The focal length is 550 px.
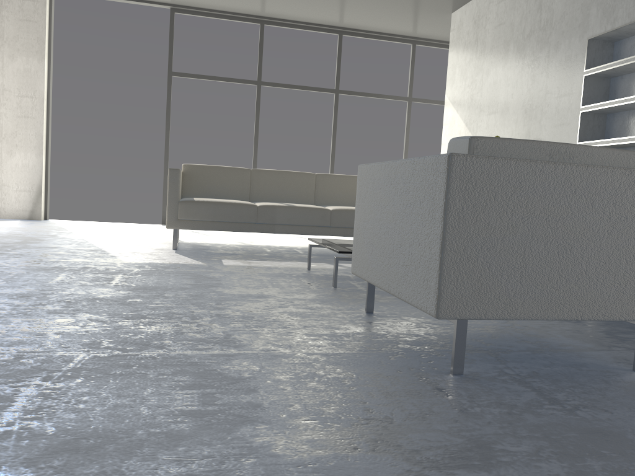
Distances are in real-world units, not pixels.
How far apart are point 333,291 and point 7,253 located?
6.63 feet

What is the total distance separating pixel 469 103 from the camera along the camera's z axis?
5.45m

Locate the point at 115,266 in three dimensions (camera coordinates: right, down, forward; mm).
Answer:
(-1112, 159, 3029)

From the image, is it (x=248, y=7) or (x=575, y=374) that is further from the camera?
(x=248, y=7)

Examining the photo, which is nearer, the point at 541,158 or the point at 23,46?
the point at 541,158

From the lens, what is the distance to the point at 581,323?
2.29 m

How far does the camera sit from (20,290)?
2.25 m

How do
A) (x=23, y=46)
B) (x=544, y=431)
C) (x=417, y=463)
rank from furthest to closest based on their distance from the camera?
(x=23, y=46)
(x=544, y=431)
(x=417, y=463)

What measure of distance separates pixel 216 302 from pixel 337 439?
1292 mm

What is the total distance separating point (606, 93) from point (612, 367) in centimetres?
291

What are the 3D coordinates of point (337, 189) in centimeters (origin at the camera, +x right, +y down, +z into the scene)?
(17, -42, 485)

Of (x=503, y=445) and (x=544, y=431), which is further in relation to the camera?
(x=544, y=431)

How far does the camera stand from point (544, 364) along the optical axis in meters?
1.64

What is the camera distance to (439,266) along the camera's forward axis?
1442 millimetres

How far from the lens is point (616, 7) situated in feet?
11.8

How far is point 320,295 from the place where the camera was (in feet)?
8.33

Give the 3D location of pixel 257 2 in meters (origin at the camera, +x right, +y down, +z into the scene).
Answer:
(-0.66, -2.55, 5.97)

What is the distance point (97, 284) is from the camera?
97.2 inches

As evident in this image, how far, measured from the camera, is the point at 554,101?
13.7ft

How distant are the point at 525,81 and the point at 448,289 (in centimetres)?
369

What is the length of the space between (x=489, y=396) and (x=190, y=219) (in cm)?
304

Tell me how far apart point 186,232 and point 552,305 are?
14.8 ft

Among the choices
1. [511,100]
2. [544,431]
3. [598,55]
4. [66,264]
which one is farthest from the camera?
[511,100]
